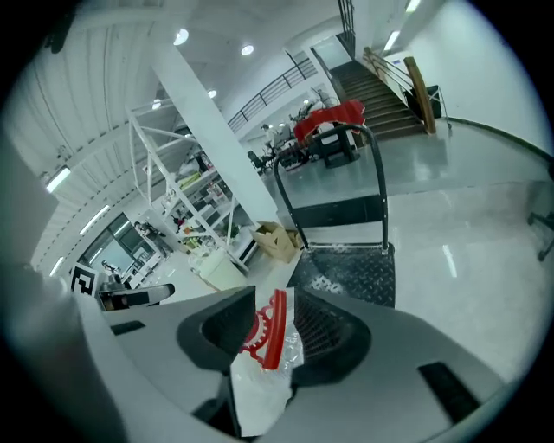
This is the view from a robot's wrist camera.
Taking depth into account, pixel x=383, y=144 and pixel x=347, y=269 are 7.2 feet apart.
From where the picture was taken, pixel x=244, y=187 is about 4.0 feet away.
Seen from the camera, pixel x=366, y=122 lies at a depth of 6.2 feet.
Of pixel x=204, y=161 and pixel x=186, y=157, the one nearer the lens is pixel x=204, y=161.
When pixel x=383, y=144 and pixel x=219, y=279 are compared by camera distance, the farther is pixel x=383, y=144.
